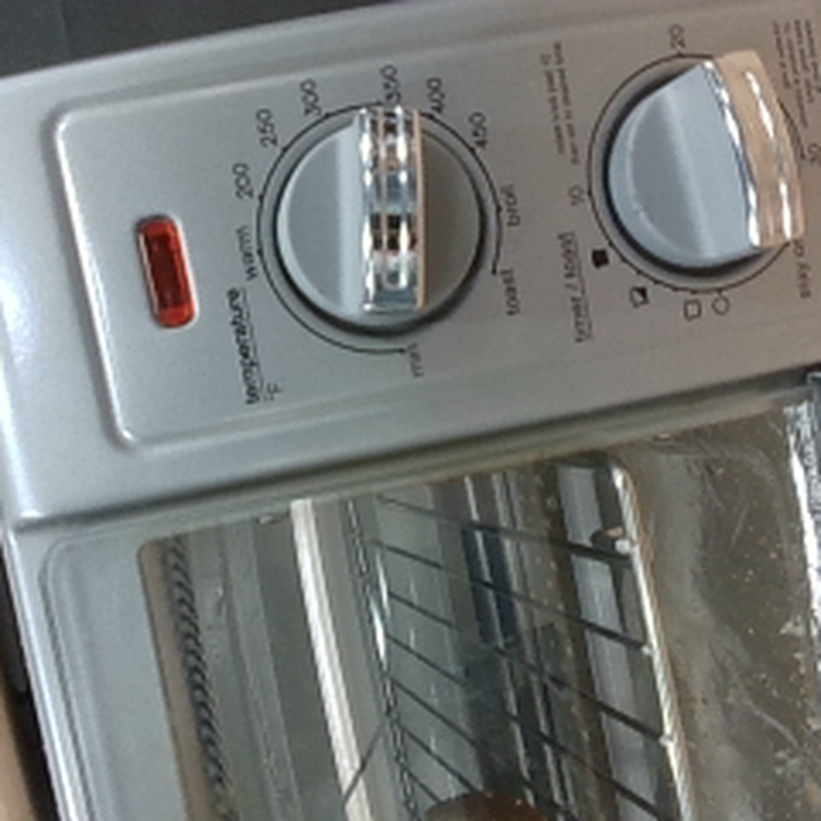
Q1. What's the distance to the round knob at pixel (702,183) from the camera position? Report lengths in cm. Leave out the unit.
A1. 18.5

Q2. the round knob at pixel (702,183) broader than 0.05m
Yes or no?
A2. no

